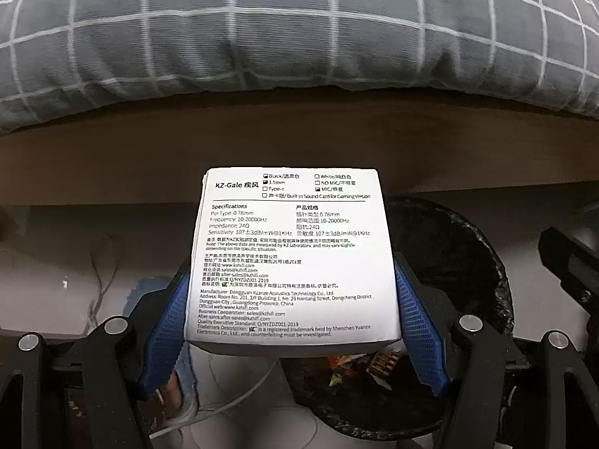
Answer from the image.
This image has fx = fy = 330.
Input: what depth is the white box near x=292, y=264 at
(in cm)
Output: Around 10.3 cm.
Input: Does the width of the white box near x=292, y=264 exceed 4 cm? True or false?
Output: True.
